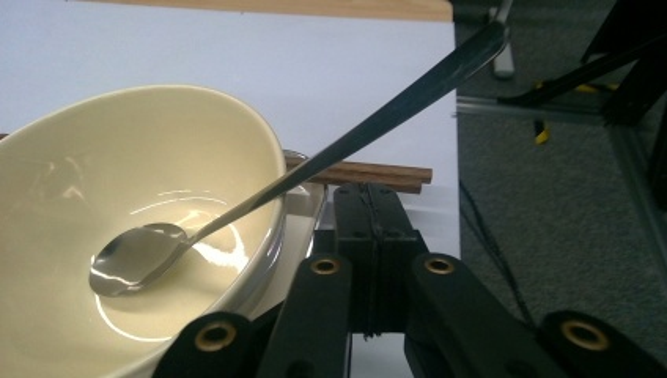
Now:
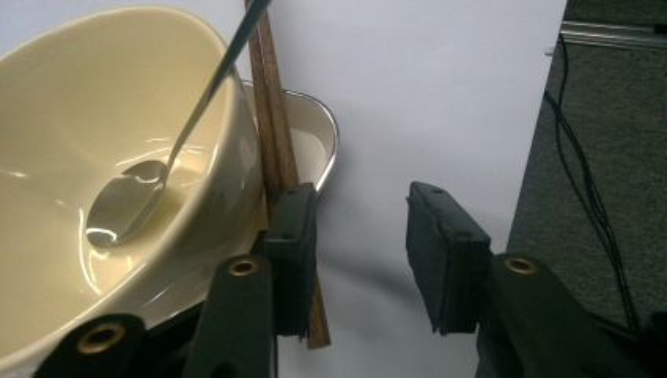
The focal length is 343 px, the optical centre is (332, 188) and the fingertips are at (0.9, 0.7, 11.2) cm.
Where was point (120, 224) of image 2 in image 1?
[135, 271]
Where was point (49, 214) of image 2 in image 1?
[52, 259]
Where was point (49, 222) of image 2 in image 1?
[51, 267]
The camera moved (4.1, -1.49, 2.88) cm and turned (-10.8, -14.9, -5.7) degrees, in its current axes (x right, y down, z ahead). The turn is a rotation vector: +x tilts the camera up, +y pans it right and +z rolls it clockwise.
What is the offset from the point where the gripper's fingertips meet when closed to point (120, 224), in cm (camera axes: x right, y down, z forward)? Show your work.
In image 1: (135, 271)
Lens distortion: small
Corrected for the turn = (135, 271) rotated by (10.8, 14.9, 5.7) degrees = (240, 186)
Parallax in x = 240 − 120 = 120 px
Pixels from centre = 240 − 332 = -92 px
Depth = (focal length × move right − pixels from centre × move ahead) / parallax = (343 × 4.1 − (-92) × 2.88) / 120 = (1406.3 − (-264.96)) / 120 = 1671.26 / 120 = 13.9 cm
Right of the camera = (x − centre x) × depth / focal length = (120 − 332) × 13.9 / 343 = -8.6 cm
Down from the camera = (y − centre y) × depth / focal length = (224 − 188) × 13.9 / 343 = 1.5 cm
Offset = (right, down, depth) − fingertips = (-8.6, 1.5, 13.9) − (0.9, 0.7, 11.2) = (-9.5, 0.8, 2.7) cm
Between the fingers? no
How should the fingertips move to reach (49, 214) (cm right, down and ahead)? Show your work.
In image 1: (52, 259)
Lens distortion: small
Corrected for the turn = (52, 259) rotated by (10.8, 14.9, 5.7) degrees = (178, 168)
Parallax in x = 178 − 49 = 129 px
Pixels from centre = 178 − 332 = -154 px
Depth = (focal length × move right − pixels from centre × move ahead) / parallax = (343 × 4.1 − (-154) × 2.88) / 129 = (1406.3 − (-443.52)) / 129 = 1849.82 / 129 = 14.3 cm
Right of the camera = (x − centre x) × depth / focal length = (49 − 332) × 14.3 / 343 = -11.8 cm
Down from the camera = (y − centre y) × depth / focal length = (214 − 188) × 14.3 / 343 = 1.1 cm
Offset = (right, down, depth) − fingertips = (-11.8, 1.1, 14.3) − (0.9, 0.7, 11.2) = (-12.7, 0.4, 3.1) cm
Between the fingers? no
